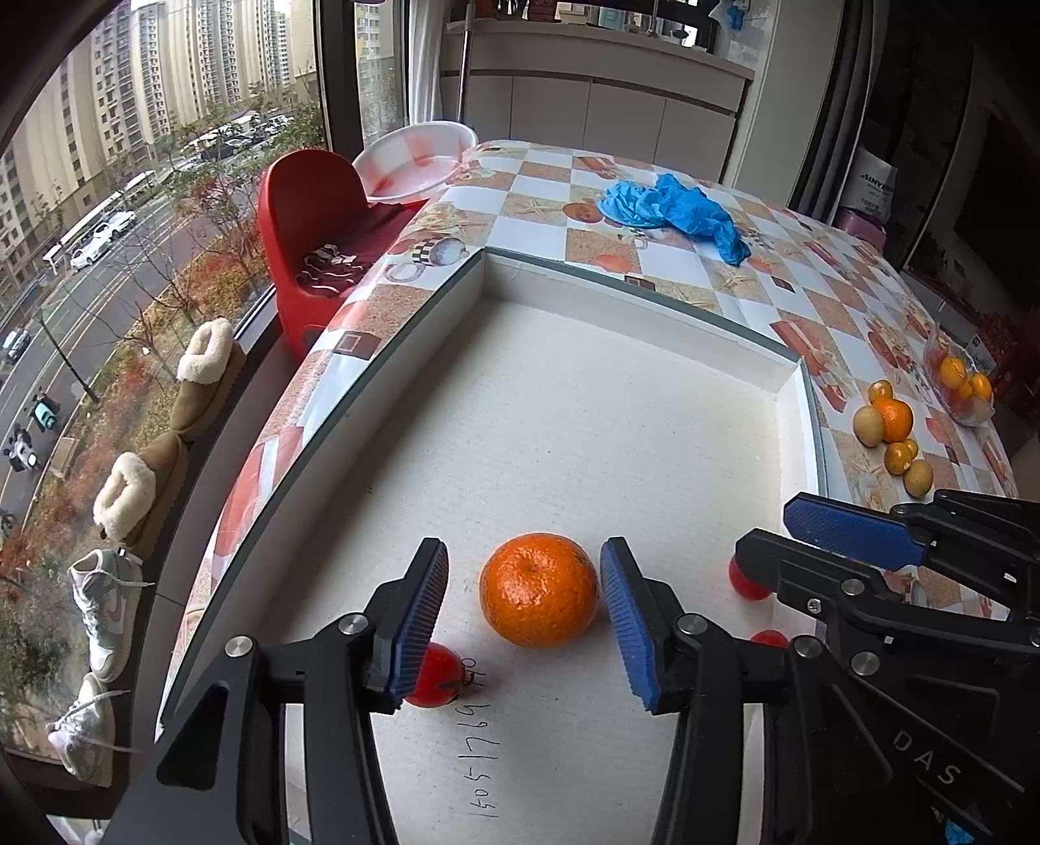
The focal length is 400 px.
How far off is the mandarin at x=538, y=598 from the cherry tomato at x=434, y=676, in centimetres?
I get 4.1 cm.

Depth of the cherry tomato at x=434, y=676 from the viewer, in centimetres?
I'd estimate 10.6 cm.

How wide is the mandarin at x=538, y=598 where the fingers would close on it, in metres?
Something like 0.037 m.

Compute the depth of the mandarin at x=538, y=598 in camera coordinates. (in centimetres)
That's 11.1 cm.

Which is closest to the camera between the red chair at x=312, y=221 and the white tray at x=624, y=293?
That's the white tray.

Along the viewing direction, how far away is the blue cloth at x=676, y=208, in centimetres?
Roughly 33.3 cm from the viewpoint.

